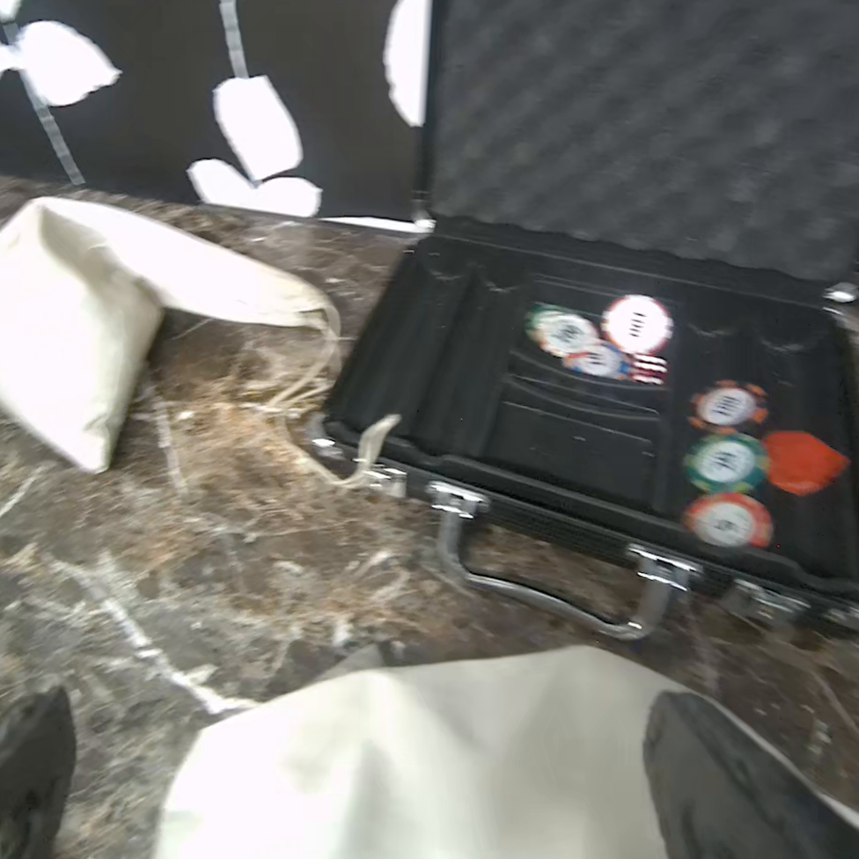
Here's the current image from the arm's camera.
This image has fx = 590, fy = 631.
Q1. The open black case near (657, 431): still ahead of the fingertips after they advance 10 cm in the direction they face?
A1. yes

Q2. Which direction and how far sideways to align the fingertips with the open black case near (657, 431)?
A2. right: 18.5 cm

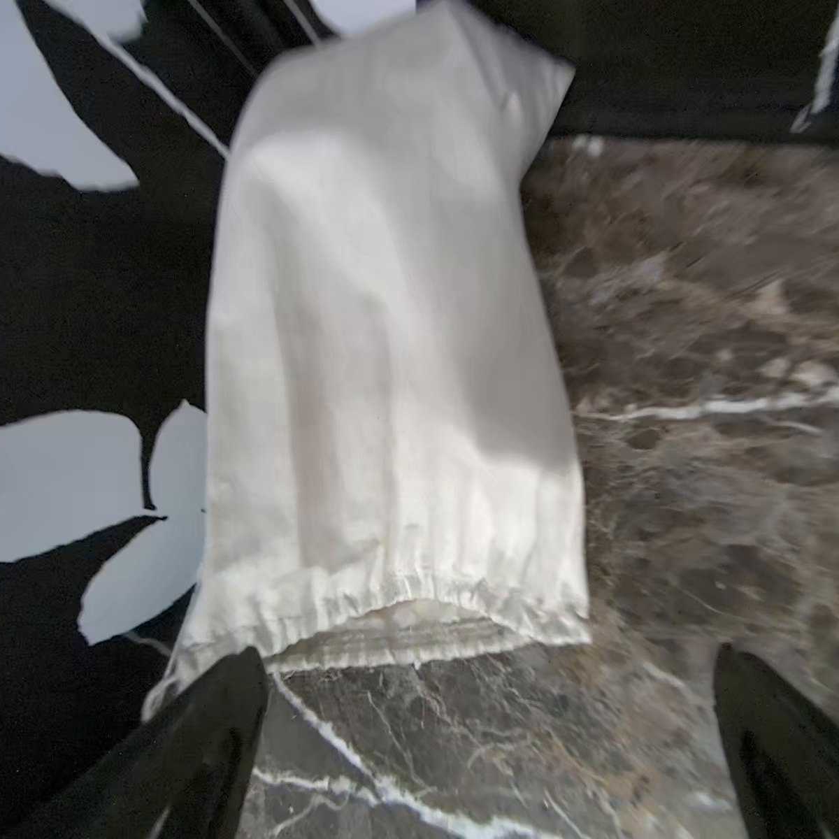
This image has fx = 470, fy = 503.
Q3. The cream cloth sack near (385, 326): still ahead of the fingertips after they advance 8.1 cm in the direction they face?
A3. yes

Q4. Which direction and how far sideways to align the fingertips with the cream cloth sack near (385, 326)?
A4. left: 4.2 cm

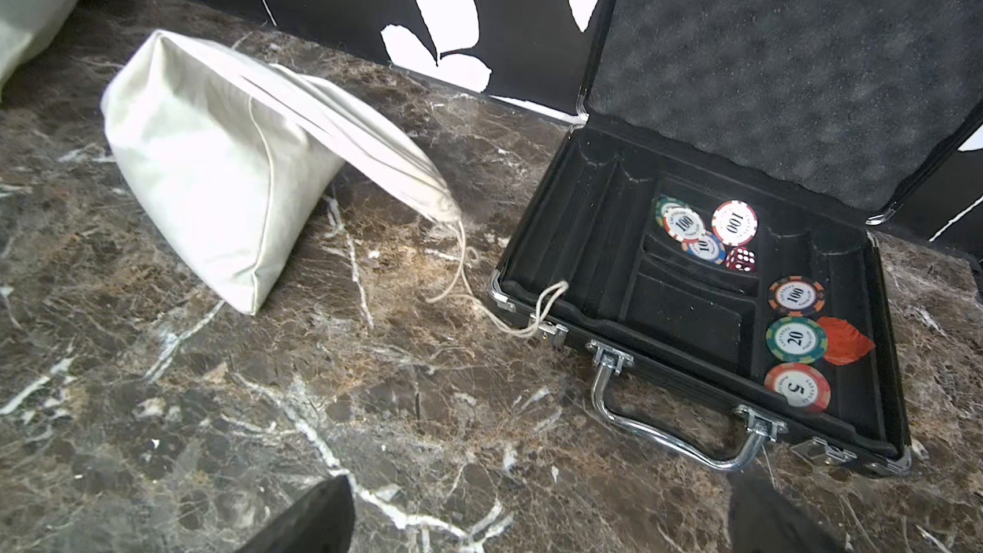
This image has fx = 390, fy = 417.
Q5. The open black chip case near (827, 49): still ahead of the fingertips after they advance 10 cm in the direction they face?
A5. yes

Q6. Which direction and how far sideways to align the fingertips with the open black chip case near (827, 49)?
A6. right: 22.2 cm

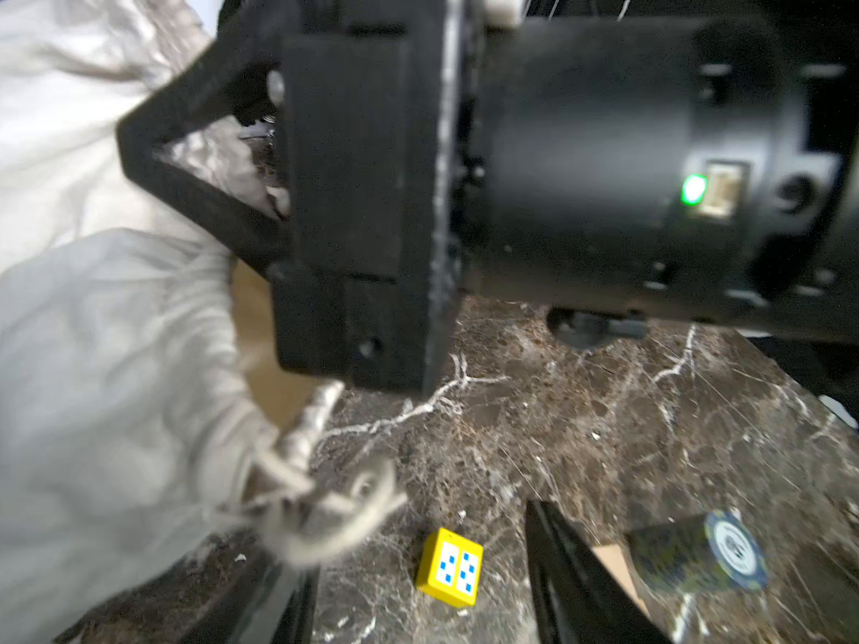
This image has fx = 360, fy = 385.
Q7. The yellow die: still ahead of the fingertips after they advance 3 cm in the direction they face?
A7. yes

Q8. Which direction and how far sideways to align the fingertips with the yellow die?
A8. right: 1.6 cm

